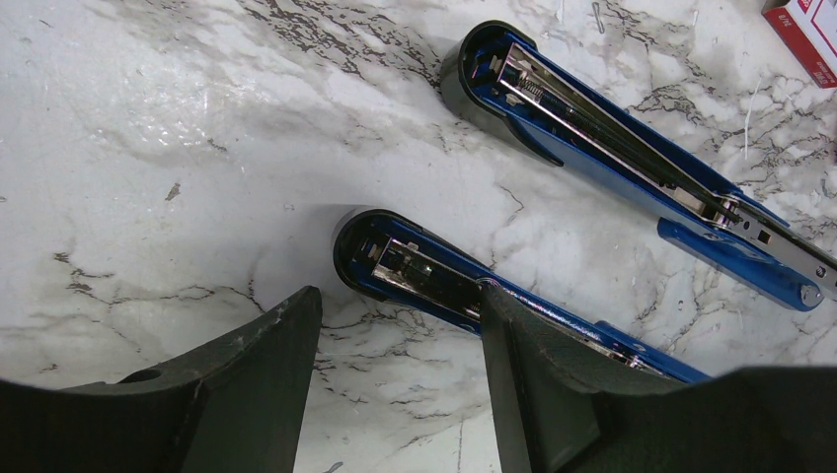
Query: how much further forward from the fingertips to the box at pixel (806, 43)
Result: ~12.8 cm.
Query: Identify whether the box is left or right of the gripper in the image.
Result: Right.
